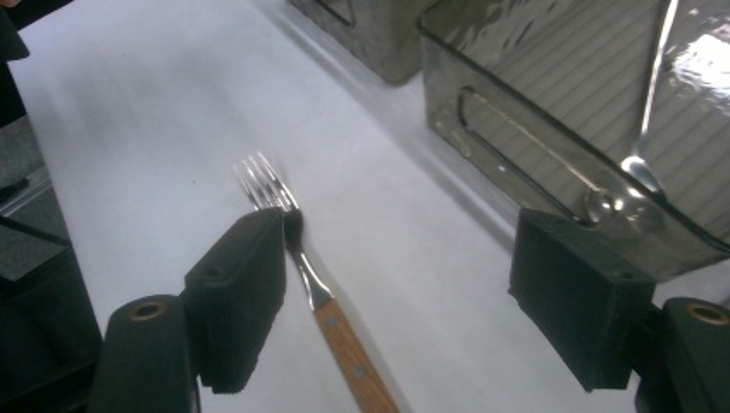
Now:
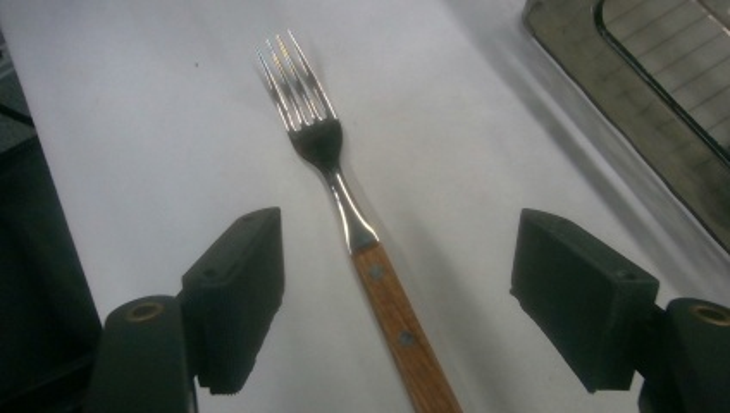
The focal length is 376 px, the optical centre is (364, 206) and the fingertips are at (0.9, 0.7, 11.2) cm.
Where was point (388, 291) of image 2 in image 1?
[342, 335]
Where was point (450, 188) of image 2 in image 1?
[386, 251]
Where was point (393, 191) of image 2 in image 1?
[344, 259]
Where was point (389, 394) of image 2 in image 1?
out of view
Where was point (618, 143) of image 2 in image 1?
[508, 202]
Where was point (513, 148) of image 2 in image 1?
[431, 215]
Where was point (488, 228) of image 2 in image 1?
[418, 277]
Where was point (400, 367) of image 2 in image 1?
[356, 395]
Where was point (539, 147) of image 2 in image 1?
[450, 212]
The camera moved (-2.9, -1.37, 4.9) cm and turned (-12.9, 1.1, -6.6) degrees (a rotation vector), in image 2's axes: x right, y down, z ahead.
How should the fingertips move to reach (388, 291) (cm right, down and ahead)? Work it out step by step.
Same point in image 1: (342, 335)
Lens distortion: small
With the camera's turn undone = (342, 335) rotated by (12.9, -1.1, 6.6) degrees = (327, 242)
Disparity in x = 327 - 388 = -61 px
Pixels from centre = 327 - 364 = -37 px
Depth = (focal length * move right - pixels from centre * move ahead) / disparity = (376 * (-2.9) - (-37) * 4.9) / (-61) = (-1090.4 - (-181.3)) / (-61) = -909.1 / (-61) = 14.9 cm
Right of the camera = (x - centre x) * depth / focal length = (388 - 364) * 14.9 / 376 = 1.0 cm
Down from the camera = (y - centre y) * depth / focal length = (291 - 206) * 14.9 / 376 = 3.4 cm
From the fingertips = (right, down, depth) - fingertips = (1.0, 3.4, 14.9) - (0.9, 0.7, 11.2) = (0.1, 2.7, 3.7) cm
Between the fingers? no
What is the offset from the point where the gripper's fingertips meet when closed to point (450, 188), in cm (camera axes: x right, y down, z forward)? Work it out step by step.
Same point in image 1: (386, 251)
Lens distortion: small
With the camera's turn undone = (386, 251) rotated by (12.9, -1.1, 6.6) degrees = (378, 168)
Disparity in x = 378 - 450 = -72 px
Pixels from centre = 378 - 364 = 14 px
Depth = (focal length * move right - pixels from centre * move ahead) / disparity = (376 * (-2.9) - 14 * 4.9) / (-72) = (-1090.4 - 68.6) / (-72) = -1159 / (-72) = 16.1 cm
Right of the camera = (x - centre x) * depth / focal length = (450 - 364) * 16.1 / 376 = 3.7 cm
Down from the camera = (y - centre y) * depth / focal length = (188 - 206) * 16.1 / 376 = -0.8 cm
From the fingertips = (right, down, depth) - fingertips = (3.7, -0.8, 16.1) - (0.9, 0.7, 11.2) = (2.8, -1.5, 4.9) cm
Between the fingers? no
